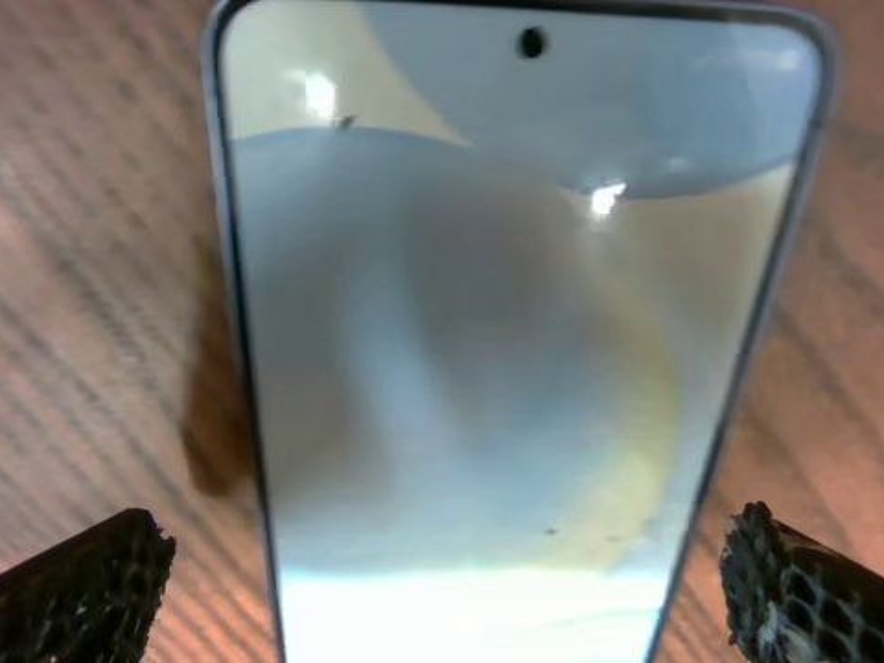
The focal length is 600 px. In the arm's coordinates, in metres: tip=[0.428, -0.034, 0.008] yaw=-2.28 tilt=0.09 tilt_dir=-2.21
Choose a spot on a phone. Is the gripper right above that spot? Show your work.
Phone: pixel (509, 314)
Going straight down, the gripper lands at: (447, 529)
Gap right in the image ≈ 0.008 m
Gap up in the image ≈ 0.038 m
Image right, in the arm's axes = (cos(yaw), sin(yaw)) = (cos(-2.28), sin(-2.28)) = (-0.651, -0.759)
Image up, in the arm's axes = (-sin(yaw), cos(yaw)) = (0.759, -0.651)
Move = gap right * image right + gap up * image up = 0.008 * (-0.651, -0.759) + 0.038 * (0.759, -0.651) = (0.024, -0.031) m
Goal = tip + move = (0.428, -0.034) + (0.024, -0.031) = (0.452, -0.065) m
Distance to move = sqrt(0.024^2 + (-0.031)^2) = 0.039 m
Lined up (within 0.02 m)? 0.039 >= 0.02, so no
